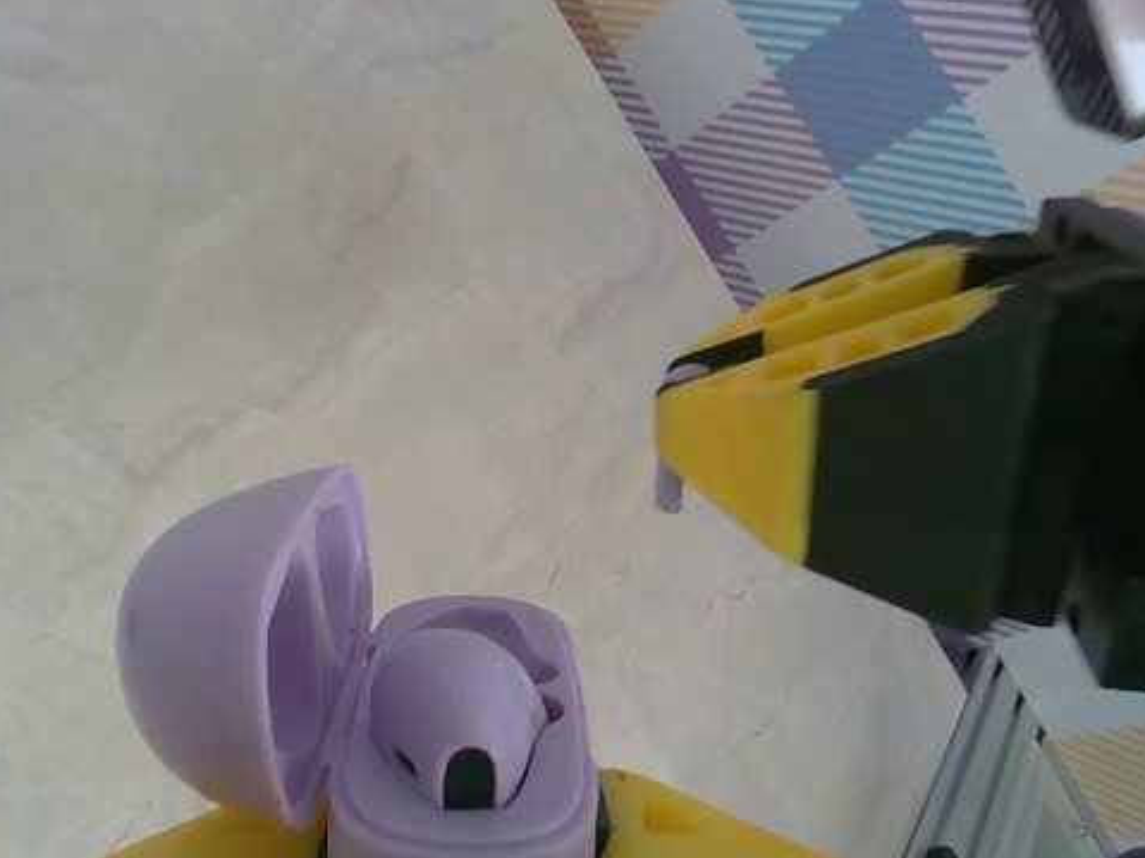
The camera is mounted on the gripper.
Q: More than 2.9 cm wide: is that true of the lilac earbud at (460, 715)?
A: No.
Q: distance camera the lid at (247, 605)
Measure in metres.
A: Around 0.067 m.
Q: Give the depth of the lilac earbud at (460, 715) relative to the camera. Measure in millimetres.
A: Around 65 mm.
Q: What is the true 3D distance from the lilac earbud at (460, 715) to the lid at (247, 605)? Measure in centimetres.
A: Around 1.7 cm.
